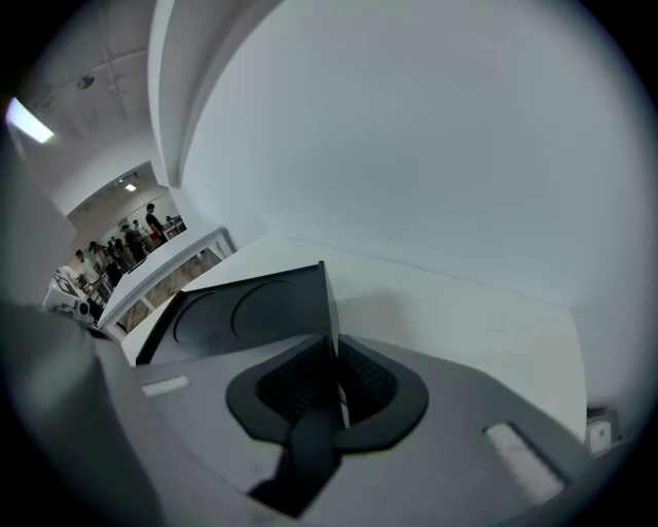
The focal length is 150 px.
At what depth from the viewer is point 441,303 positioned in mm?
193

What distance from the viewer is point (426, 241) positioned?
207 mm

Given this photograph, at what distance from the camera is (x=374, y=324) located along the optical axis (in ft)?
0.64

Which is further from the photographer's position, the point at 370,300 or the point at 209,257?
the point at 209,257

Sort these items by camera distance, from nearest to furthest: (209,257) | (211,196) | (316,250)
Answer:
1. (316,250)
2. (211,196)
3. (209,257)

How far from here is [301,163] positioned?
0.844 feet

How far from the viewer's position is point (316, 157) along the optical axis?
0.766ft

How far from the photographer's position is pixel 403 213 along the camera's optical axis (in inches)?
8.07

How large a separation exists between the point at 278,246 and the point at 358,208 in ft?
0.84

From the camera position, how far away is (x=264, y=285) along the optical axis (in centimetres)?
17.5

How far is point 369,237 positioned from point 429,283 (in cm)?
12.5

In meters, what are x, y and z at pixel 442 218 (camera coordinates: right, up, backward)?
(0.146, 0.055, -0.174)

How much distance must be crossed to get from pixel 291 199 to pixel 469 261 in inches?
14.05

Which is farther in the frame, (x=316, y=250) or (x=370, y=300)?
(x=316, y=250)

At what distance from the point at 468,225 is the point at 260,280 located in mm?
272

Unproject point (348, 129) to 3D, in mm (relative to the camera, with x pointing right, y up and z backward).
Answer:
(24, 181, -176)

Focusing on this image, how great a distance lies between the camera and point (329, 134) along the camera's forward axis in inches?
7.67
